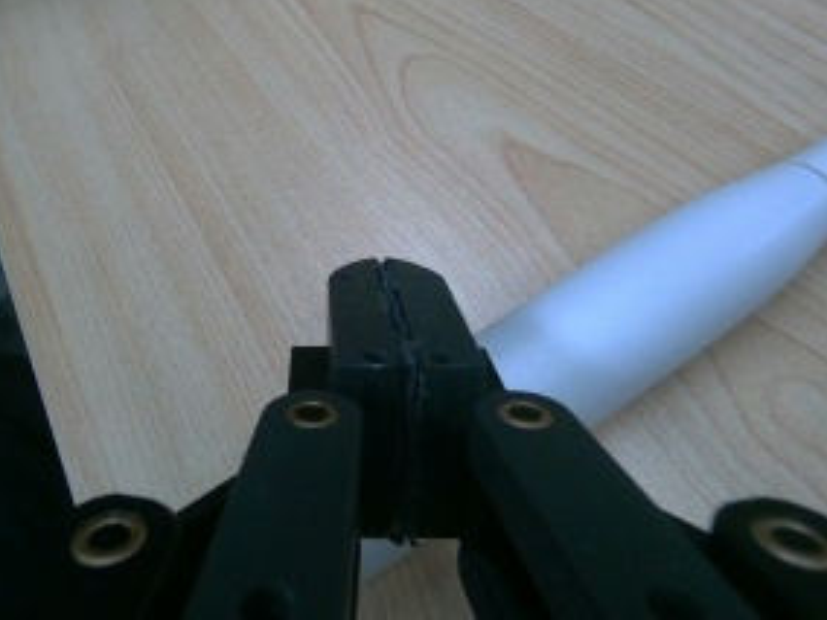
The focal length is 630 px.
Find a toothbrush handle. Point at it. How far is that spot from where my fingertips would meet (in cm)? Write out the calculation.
Where the fingertips would meet: pixel (377, 318), depth ≈ 11.2 cm
Toothbrush handle: pixel (700, 272), depth ≈ 11.4 cm
Ahead = object depth − fingertip depth = 11.4 − 11.2 = 0.2 cm
Right of the fingertips ≈ 5.9 cm
Down from the fingertips ≈ -0.8 cm
Total distance = √(ahead² + right² + down²) = √(0.2² + 5.9² + (-0.8)²) = 6.0 cm
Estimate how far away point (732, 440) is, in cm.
11.3
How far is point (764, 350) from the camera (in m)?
0.120
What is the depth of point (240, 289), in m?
0.154
